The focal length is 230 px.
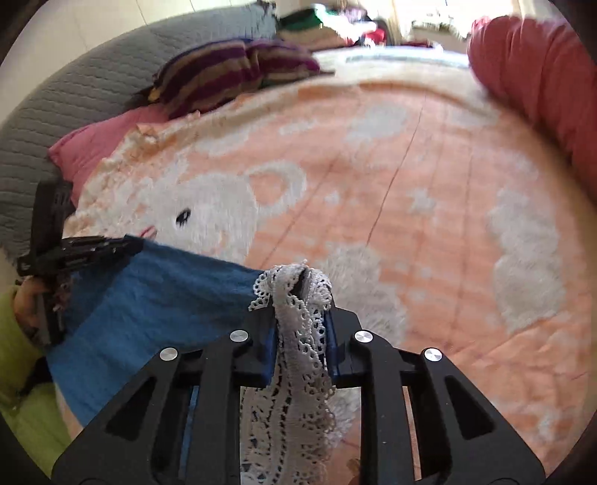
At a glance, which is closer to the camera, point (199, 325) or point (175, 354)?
point (175, 354)

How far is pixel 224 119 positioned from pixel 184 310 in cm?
44.3

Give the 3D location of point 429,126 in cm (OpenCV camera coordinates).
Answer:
(19.5, -16.6, 27.1)

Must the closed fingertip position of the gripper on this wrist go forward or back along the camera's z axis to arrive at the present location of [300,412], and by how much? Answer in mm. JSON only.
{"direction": "back", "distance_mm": 52}

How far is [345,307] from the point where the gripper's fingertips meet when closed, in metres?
0.038

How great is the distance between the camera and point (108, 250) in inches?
7.97

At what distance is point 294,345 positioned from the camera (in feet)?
0.283

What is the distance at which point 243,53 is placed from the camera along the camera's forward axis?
0.558m

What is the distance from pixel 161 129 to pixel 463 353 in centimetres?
78.1

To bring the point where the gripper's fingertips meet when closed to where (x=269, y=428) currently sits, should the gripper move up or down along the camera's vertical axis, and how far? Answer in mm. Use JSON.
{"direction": "down", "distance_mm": 49}

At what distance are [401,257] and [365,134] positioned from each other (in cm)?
20.8

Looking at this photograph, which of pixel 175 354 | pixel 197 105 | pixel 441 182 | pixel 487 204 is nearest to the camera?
pixel 175 354

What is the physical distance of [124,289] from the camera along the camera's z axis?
199mm

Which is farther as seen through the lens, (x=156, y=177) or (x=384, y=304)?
(x=156, y=177)

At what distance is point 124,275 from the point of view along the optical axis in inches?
8.38

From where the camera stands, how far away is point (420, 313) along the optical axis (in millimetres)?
129

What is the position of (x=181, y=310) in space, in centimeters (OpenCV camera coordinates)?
(-9.8, 6.1, 16.9)

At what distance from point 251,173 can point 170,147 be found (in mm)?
381

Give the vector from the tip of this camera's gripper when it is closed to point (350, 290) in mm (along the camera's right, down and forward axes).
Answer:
(36, 0, 27)

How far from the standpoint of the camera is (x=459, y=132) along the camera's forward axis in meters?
0.245

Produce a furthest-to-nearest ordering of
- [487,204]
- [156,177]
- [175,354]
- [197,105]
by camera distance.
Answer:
[197,105], [156,177], [487,204], [175,354]

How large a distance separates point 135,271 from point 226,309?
0.141 m

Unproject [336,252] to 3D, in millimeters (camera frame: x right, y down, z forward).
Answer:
(31, 11, 183)

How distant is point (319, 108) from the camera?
1.288ft

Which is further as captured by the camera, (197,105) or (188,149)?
(197,105)

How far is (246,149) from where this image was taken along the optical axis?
0.353 metres

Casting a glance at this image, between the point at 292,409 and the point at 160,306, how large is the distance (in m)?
0.156
